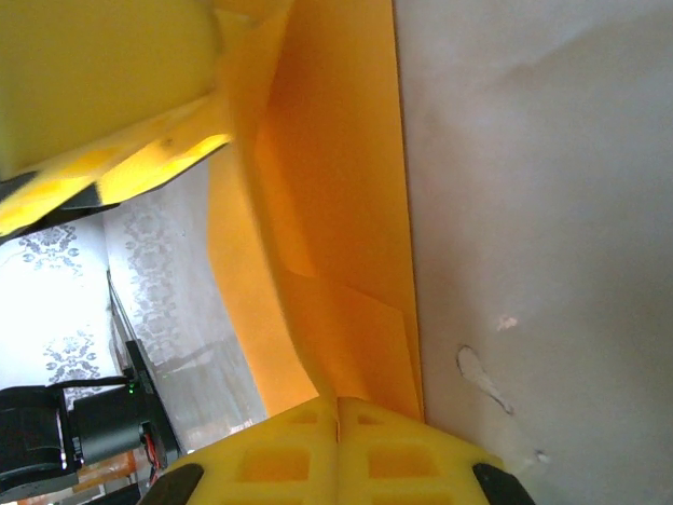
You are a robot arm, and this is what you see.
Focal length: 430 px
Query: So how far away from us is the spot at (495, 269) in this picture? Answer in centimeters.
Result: Roughly 6.3 cm from the viewpoint.
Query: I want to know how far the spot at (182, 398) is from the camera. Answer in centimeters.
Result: Roughly 29.5 cm from the viewpoint.
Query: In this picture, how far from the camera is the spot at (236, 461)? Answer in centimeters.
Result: I'd say 6.4 cm.
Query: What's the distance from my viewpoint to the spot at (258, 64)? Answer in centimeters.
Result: Somewhere near 9.1 cm.
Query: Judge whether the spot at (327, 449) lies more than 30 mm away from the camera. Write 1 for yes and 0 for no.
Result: 1
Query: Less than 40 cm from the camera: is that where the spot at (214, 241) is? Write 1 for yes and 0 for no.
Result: 1
